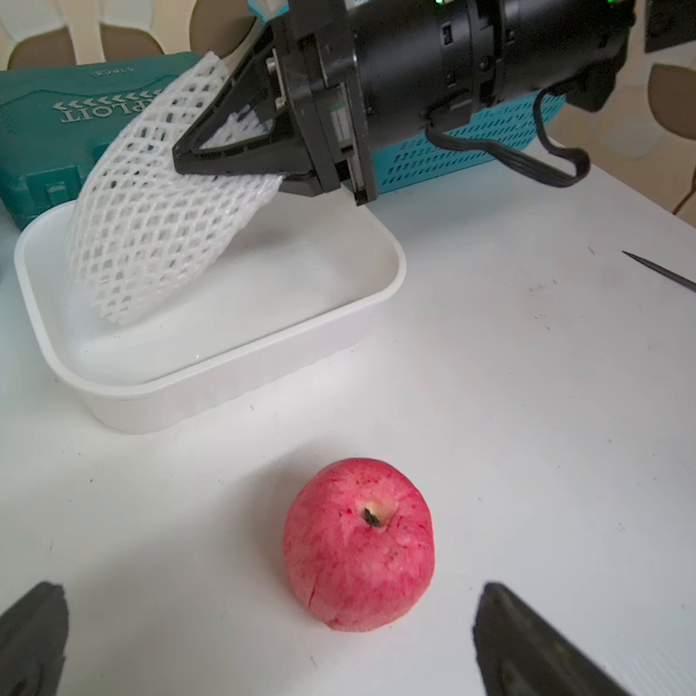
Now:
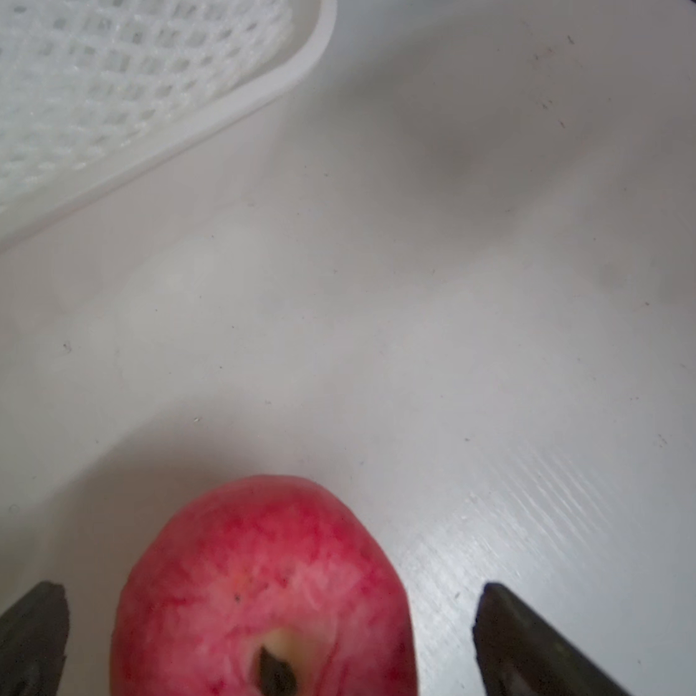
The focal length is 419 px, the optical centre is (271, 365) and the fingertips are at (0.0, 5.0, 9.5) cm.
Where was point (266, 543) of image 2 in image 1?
[369, 467]
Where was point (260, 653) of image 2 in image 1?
[365, 509]
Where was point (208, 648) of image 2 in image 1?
[345, 497]
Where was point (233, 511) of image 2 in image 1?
[354, 460]
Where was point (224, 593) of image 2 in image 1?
[352, 479]
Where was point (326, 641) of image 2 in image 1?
[393, 508]
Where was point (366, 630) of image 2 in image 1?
[410, 508]
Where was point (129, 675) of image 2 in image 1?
[307, 505]
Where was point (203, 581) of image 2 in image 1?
[344, 474]
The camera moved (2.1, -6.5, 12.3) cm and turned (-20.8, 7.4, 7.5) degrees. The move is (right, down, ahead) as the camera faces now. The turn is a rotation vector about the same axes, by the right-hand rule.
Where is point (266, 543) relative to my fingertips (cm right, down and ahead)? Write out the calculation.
Match in image 1: (369, 467)
Lens distortion: small
Without the rotation = (369, 467) rotated by (20.8, -7.4, -7.5) degrees = (314, 303)
Parallax in y = 303 - 543 = -240 px
Pixels from centre = 303 - 365 = -62 px
Depth = (focal length × move down - pixels from centre × move ahead) / parallax = (419 × (-6.5) - (-62) × 12.3) / (-240) = (-2723.5 - (-762.6)) / (-240) = -1960.9 / (-240) = 8.2 cm
Right of the camera ≈ -0.1 cm
Down from the camera ≈ 3.3 cm
From the fingertips = (right, down, depth) - fingertips = (-0.1, 3.3, 8.2) - (0.0, 5.0, 9.5) = (-0.1, -1.7, -1.3) cm
Would closing now pinch that exact spot? no
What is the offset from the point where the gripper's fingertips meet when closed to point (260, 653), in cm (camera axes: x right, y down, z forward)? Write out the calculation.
Match in image 1: (365, 509)
Lens distortion: small
Without the rotation = (365, 509) rotated by (20.8, -7.4, -7.5) degrees = (313, 342)
Parallax in y = 342 - 653 = -311 px
Pixels from centre = 342 - 365 = -23 px
Depth = (focal length × move down - pixels from centre × move ahead) / parallax = (419 × (-6.5) - (-23) × 12.3) / (-311) = (-2723.5 - (-282.9)) / (-311) = -2440.6 / (-311) = 7.8 cm
Right of the camera ≈ -0.2 cm
Down from the camera ≈ 5.1 cm
From the fingertips = (right, down, depth) - fingertips = (-0.2, 5.1, 7.8) - (0.0, 5.0, 9.5) = (-0.2, 0.1, -1.7) cm
Would closing now pinch that exact spot? yes
